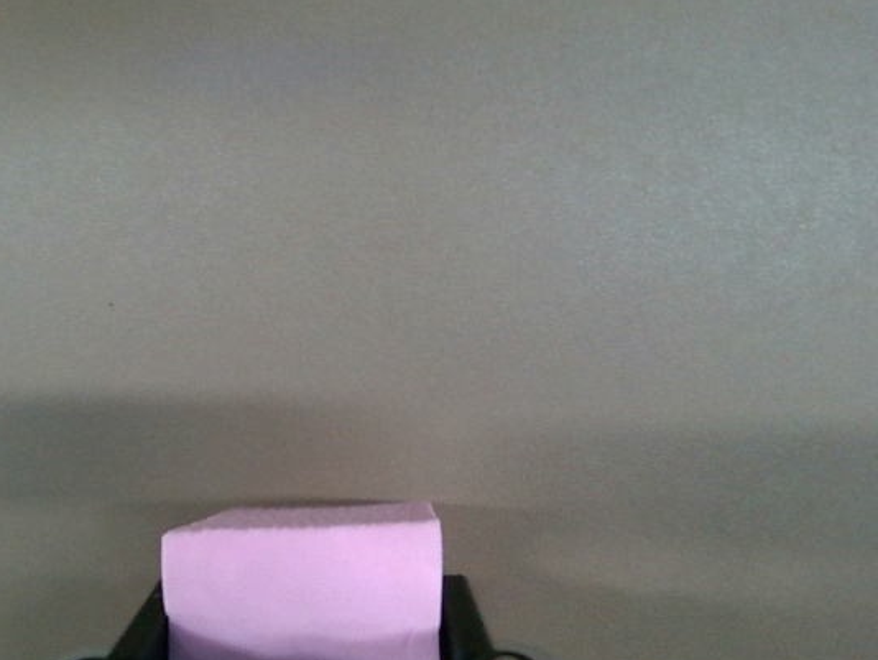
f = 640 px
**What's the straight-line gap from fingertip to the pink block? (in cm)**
4.1 centimetres

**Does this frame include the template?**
no

